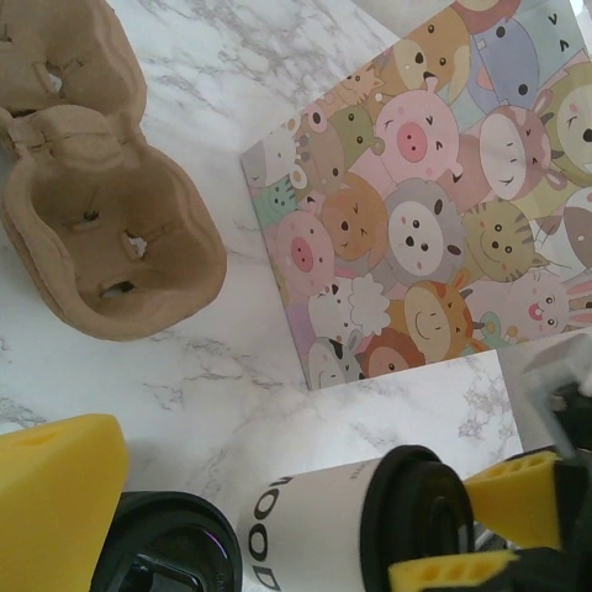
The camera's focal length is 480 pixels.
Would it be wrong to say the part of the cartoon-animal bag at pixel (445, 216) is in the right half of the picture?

no

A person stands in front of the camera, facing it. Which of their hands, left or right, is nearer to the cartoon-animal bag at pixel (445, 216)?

left

